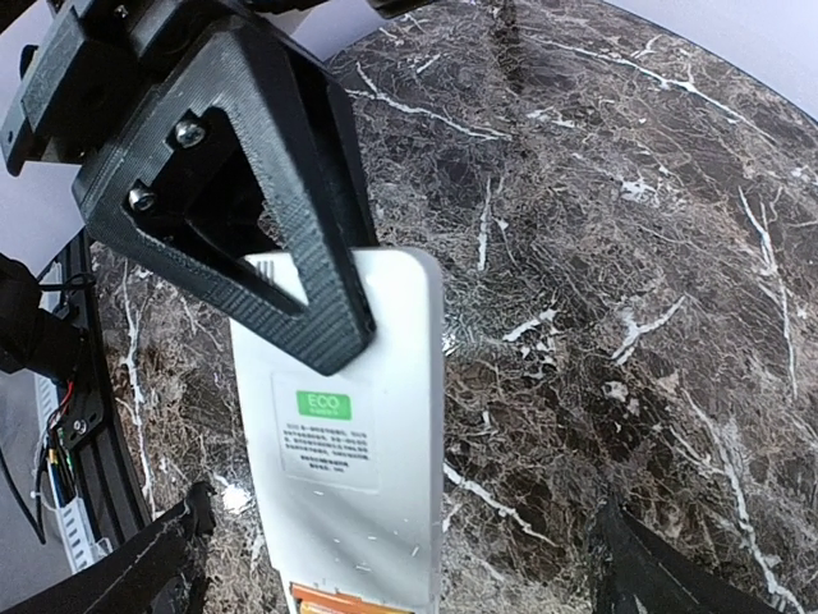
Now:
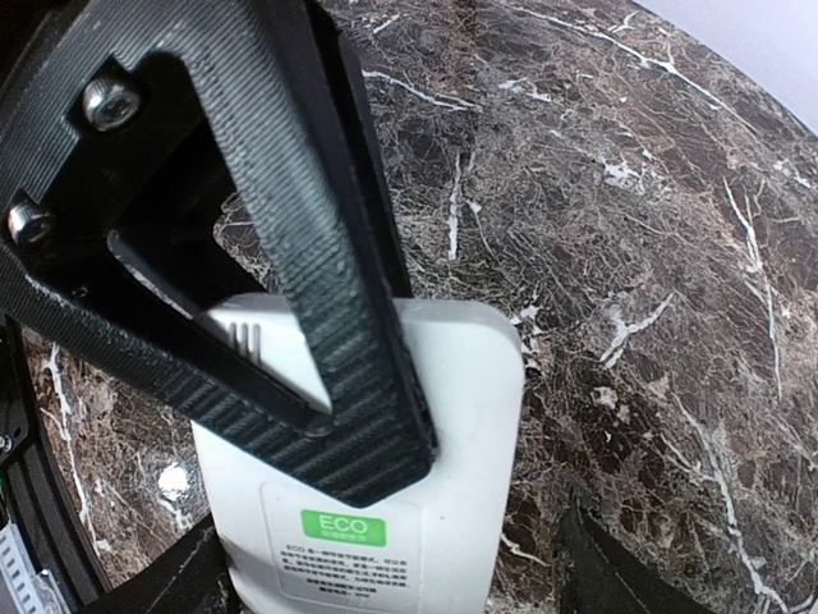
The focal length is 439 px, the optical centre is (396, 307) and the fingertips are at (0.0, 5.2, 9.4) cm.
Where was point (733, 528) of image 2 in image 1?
[744, 523]
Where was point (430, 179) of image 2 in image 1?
[464, 201]
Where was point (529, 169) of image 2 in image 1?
[552, 189]
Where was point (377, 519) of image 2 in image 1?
[344, 395]
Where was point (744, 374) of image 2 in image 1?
[756, 372]
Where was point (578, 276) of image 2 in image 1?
[593, 283]
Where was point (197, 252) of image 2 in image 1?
[245, 232]
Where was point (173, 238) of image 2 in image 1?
[228, 222]
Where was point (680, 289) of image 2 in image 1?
[692, 293]
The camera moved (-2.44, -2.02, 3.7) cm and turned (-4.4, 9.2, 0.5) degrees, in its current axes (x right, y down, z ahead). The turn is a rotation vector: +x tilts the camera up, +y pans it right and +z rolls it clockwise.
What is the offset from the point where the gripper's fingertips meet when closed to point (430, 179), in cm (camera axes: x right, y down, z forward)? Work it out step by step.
Same point in image 1: (464, 201)
Lens distortion: small
Corrected for the turn = (464, 201) rotated by (4.4, -9.2, -0.5) degrees = (393, 166)
Shift in x = 393 - 430 = -37 px
Pixels from centre = 393 - 396 = -3 px
Depth = (focal length · move right - pixels from centre · move ahead) / shift = (439 · (-2.44) - (-3) · 3.7) / (-37) = (-1071.16 - (-11.1)) / (-37) = -1060.06 / (-37) = 28.7 cm
Right of the camera ≈ 2.2 cm
Down from the camera ≈ -8.6 cm
From the fingertips = (right, down, depth) - fingertips = (2.2, -8.6, 28.7) - (0.0, 5.2, 9.4) = (2.2, -13.8, 19.3) cm
Would the fingertips close on that exact spot? no
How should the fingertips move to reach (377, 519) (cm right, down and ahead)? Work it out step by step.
Same point in image 1: (344, 395)
Lens distortion: too large to triangulate
Depth by eye ≈ 6.6 cm
Right of the camera ≈ -0.3 cm
Down from the camera ≈ 3.5 cm
From the fingertips = (right, down, depth) - fingertips = (-0.3, 3.5, 6.6) - (0.0, 5.2, 9.4) = (-0.3, -1.7, -2.8) cm
Would the fingertips close on that exact spot? no
